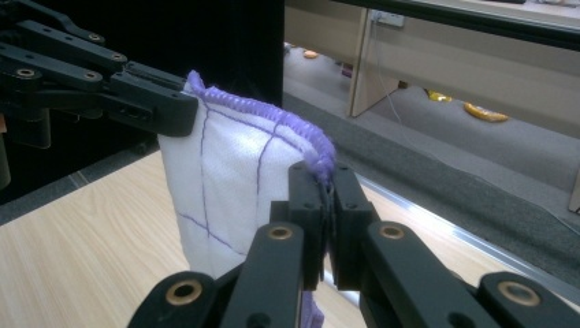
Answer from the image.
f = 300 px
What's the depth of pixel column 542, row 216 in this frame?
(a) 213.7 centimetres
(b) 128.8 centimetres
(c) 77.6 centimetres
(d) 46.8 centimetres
b
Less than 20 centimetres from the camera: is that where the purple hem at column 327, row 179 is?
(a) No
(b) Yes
b
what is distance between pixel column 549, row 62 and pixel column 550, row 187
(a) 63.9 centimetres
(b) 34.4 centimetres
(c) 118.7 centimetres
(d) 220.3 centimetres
a
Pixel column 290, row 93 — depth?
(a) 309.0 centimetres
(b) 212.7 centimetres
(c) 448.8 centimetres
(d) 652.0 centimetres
b
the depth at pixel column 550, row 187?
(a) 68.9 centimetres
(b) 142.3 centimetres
b
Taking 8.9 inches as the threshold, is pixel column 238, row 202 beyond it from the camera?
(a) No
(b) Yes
a
